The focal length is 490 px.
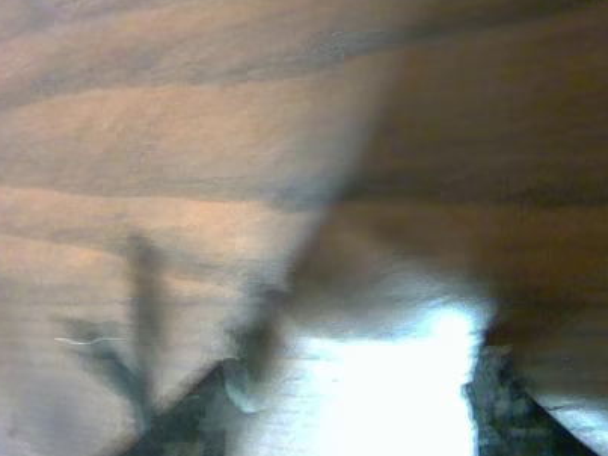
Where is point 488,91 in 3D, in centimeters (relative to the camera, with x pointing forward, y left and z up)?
(7.7, -3.0, 2.2)

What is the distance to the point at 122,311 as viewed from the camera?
5.30 inches

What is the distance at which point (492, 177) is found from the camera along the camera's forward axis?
3.17 inches

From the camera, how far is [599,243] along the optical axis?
2.99 inches

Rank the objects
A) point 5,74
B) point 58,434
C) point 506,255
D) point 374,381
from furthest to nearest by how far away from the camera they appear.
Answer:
point 58,434, point 5,74, point 374,381, point 506,255

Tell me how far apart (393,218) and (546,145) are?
0.096 feet

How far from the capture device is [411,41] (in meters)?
0.080

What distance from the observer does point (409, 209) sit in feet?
0.292

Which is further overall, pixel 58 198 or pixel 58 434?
pixel 58 434

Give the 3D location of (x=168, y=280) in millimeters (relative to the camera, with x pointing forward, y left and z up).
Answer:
(123, 33, -13)

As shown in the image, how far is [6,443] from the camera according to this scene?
0.189m

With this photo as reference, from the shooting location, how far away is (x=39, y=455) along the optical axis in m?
0.181

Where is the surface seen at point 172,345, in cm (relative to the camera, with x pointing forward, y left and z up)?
(13.0, 3.4, -3.0)

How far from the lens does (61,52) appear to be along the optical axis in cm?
11.5

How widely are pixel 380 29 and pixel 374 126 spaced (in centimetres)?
1.6

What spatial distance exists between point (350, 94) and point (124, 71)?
0.053 m

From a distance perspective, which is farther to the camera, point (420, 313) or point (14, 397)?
point (14, 397)

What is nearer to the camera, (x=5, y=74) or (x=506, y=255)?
(x=506, y=255)

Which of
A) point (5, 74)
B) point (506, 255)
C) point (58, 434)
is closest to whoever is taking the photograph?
point (506, 255)

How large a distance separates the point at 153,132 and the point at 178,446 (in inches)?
2.70

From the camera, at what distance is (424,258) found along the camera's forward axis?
0.298 feet

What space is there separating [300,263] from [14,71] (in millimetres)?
86

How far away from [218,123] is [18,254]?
8.4cm
